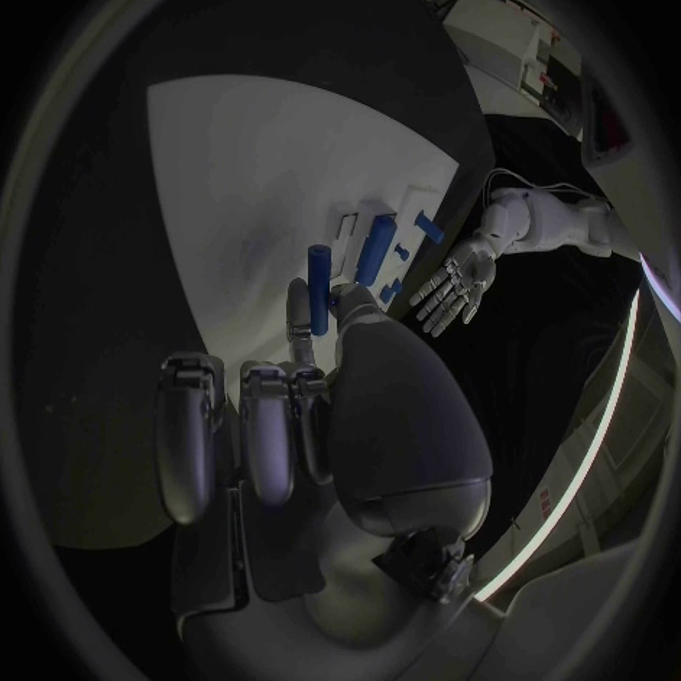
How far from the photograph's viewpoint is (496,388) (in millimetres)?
774

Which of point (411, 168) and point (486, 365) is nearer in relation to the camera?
point (411, 168)

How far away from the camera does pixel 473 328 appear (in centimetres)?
83.9

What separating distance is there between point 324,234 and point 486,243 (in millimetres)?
372

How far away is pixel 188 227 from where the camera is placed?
71 millimetres

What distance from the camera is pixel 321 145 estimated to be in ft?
0.310

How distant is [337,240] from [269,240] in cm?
5.6

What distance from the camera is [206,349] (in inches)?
5.02

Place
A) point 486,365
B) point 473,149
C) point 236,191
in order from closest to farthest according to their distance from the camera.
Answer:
point 236,191
point 473,149
point 486,365

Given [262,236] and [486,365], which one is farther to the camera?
[486,365]

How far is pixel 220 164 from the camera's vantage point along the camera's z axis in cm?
6.5

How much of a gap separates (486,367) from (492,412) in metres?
0.187

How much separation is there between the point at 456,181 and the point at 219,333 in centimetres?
42.0

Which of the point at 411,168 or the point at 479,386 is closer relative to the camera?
the point at 411,168

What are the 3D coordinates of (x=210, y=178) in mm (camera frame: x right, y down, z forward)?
(-59, -59, 65)

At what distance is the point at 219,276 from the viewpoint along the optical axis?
0.102 metres

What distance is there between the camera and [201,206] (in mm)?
70

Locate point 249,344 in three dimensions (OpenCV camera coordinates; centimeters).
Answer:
(-8.0, 0.3, 16.2)

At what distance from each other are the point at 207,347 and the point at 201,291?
43mm

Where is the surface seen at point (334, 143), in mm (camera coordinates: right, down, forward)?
(-3, -99, 99)

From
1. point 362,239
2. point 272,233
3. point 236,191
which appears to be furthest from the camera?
point 362,239

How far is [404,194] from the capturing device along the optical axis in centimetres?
19.1

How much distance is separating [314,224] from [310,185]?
27 mm
